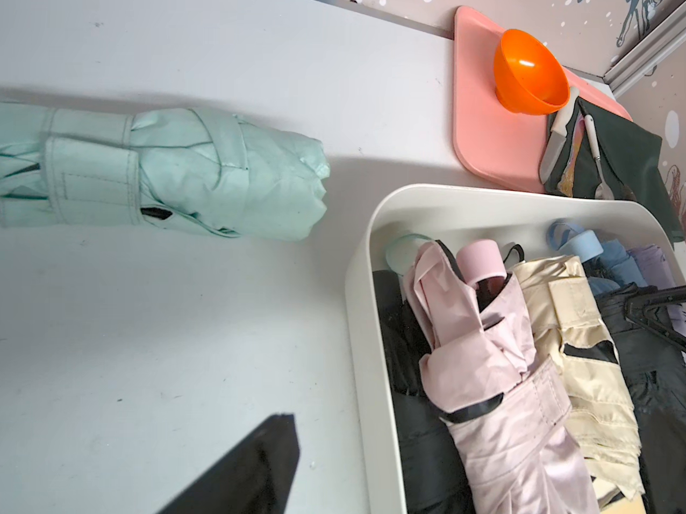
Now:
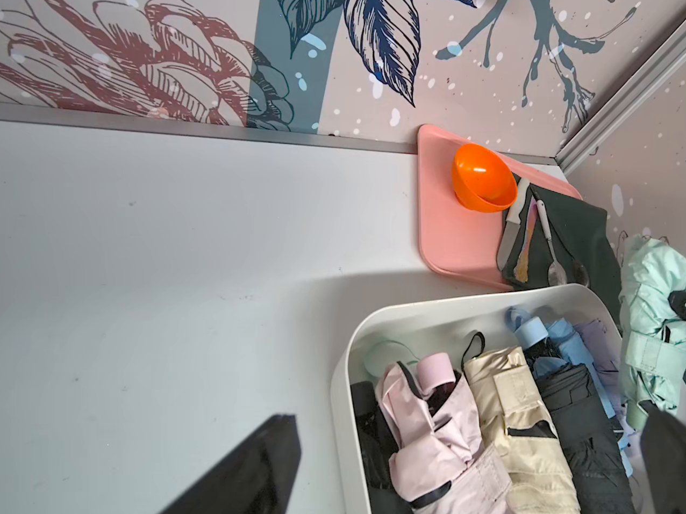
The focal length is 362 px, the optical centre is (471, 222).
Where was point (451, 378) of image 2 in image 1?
[501, 272]
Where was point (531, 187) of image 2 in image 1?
[580, 100]
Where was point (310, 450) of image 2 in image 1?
[316, 347]
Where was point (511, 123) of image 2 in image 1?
[561, 23]
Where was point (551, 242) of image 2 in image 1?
[599, 162]
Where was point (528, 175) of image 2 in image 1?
[576, 86]
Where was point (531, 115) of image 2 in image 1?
[586, 16]
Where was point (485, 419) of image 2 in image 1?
[536, 331]
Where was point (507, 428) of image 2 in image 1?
[564, 344]
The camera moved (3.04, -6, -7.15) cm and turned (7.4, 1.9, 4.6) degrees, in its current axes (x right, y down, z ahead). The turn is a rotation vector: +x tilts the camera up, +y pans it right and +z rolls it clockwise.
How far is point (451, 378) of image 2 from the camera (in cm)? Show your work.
In image 1: (501, 272)
Lens distortion: small, but non-square pixels can throw off triangulation
Depth by eye ≈ 28.1 cm
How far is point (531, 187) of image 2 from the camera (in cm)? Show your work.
In image 1: (580, 100)
Lens distortion: small, but non-square pixels can throw off triangulation
Depth by eye ≈ 69.4 cm
